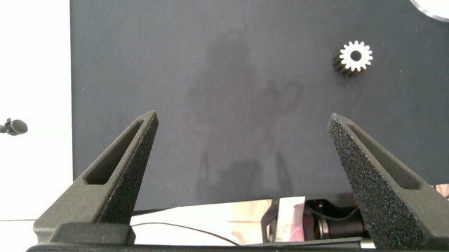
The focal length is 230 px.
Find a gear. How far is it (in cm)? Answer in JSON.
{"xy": [351, 61], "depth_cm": 30.0}
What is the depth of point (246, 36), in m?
0.343
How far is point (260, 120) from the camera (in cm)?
32.8
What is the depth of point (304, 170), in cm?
31.5
